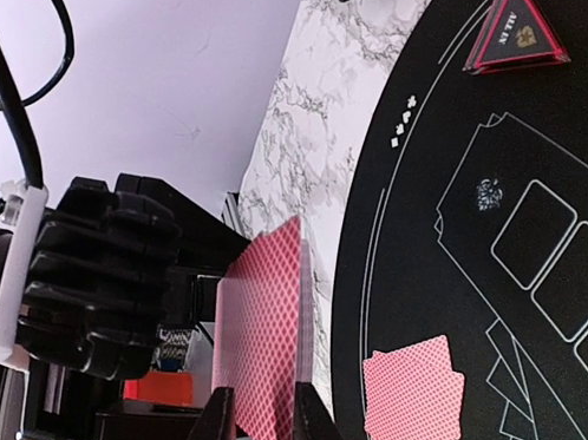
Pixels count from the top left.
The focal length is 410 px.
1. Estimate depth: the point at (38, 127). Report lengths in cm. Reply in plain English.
Around 54.5 centimetres.
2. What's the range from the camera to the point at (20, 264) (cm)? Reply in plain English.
Somewhere near 6.8 centimetres.
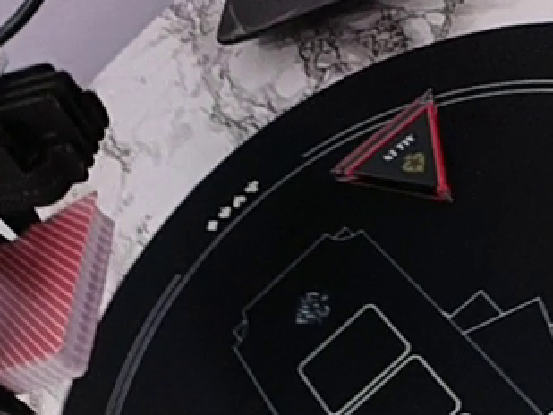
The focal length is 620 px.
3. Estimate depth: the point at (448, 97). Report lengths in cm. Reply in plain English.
Around 31.9 centimetres.
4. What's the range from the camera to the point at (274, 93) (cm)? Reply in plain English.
Somewhere near 40.9 centimetres.
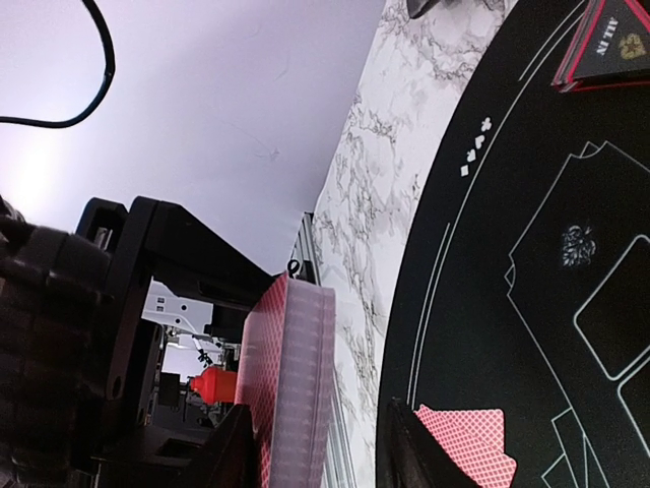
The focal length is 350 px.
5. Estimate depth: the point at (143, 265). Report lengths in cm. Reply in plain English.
Around 11.2 centimetres.
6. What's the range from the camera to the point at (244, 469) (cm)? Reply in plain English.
Somewhere near 8.0 centimetres.
